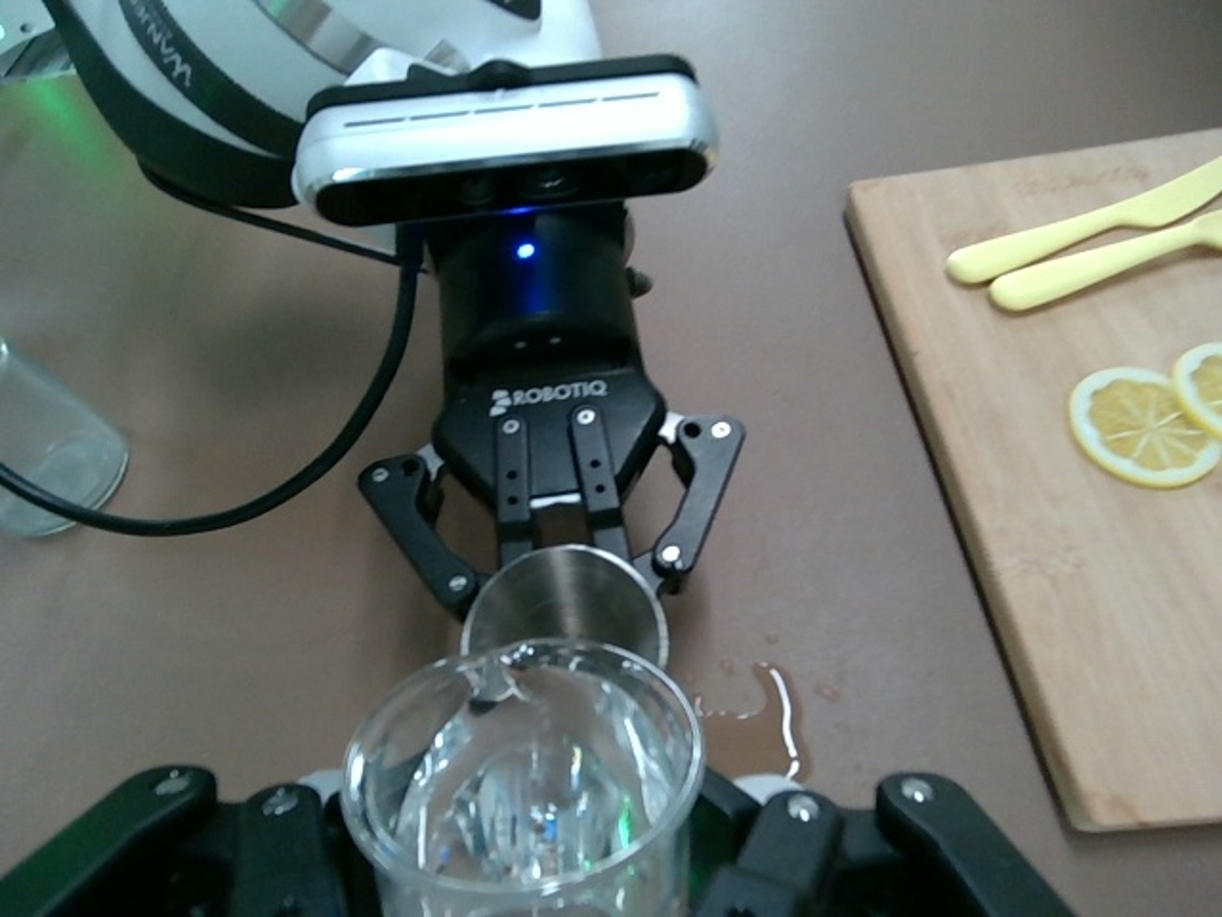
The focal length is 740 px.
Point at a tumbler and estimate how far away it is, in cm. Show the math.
Location: (522, 774)
Opposite edges: (344, 777), (703, 777)
Span in the image = 703 − 344 = 359 px
Physical span ≈ 5.5 cm
Distance from the camera = focal length × physical span / span in the image = 740 × 5.5 / 359 = 11.3 cm
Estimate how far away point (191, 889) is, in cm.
9.4
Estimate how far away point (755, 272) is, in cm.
41.4
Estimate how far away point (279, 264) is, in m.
0.469
